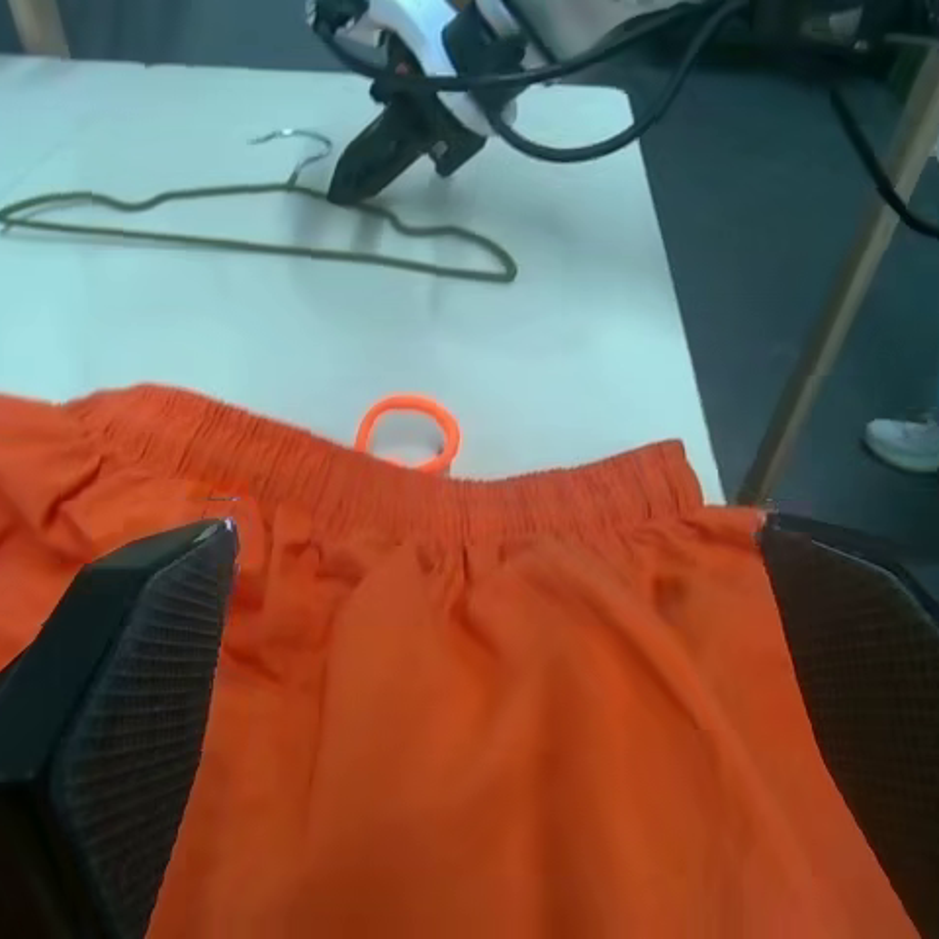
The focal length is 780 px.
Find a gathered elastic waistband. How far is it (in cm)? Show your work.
Pixel: (182, 435)
Edges: (99, 442), (700, 505)
Size in the image = sqrt((700 - 99)^2 + (505 - 442)^2) = 604 px
Actual size: about 19.5 cm
Depth = focal length * actual size / size in the image = 780 * 19.5 / 604 = 25.2 cm
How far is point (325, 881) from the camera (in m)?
0.17
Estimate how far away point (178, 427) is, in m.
0.24
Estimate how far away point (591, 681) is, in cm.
19.7
